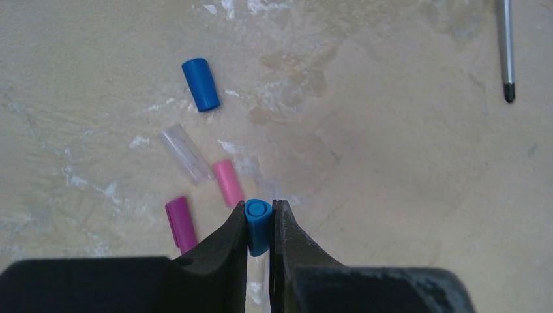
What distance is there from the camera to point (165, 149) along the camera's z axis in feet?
0.610

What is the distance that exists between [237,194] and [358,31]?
0.138m

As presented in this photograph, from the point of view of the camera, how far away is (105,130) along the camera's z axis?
181 mm

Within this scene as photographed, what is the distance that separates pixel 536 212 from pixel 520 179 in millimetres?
31

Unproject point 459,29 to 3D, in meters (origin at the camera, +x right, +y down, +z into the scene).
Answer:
(0.126, -0.092, 0.196)

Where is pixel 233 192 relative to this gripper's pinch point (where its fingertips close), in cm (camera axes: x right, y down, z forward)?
(-2.3, -0.2, 3.8)

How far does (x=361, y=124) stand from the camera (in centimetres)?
19.7

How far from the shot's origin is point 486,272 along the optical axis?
219mm

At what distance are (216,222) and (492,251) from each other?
214mm

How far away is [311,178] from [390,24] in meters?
0.120

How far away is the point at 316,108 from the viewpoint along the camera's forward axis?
0.193 meters

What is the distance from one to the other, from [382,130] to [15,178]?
247 mm

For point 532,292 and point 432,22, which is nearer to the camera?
point 432,22

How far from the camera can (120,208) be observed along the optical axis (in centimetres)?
18.8

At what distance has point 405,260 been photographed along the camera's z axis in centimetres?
21.1

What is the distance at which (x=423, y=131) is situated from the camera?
0.202 metres

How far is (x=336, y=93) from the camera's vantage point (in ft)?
0.633

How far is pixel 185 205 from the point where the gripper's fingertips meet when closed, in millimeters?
67

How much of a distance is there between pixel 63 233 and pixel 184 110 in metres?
0.116

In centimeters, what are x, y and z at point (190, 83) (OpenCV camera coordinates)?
(-5.6, -4.7, 17.2)

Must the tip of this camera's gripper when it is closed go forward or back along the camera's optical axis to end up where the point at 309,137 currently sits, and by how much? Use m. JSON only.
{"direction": "forward", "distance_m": 0.046}

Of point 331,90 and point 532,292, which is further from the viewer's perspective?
point 532,292

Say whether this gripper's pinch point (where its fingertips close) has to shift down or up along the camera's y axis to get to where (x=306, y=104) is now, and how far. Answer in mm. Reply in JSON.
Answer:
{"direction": "up", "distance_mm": 62}

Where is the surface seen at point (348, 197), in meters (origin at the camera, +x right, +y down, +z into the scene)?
(0.049, 0.028, 0.202)

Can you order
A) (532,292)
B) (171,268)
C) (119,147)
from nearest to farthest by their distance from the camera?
(171,268)
(119,147)
(532,292)

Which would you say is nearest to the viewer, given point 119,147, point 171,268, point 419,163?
point 171,268
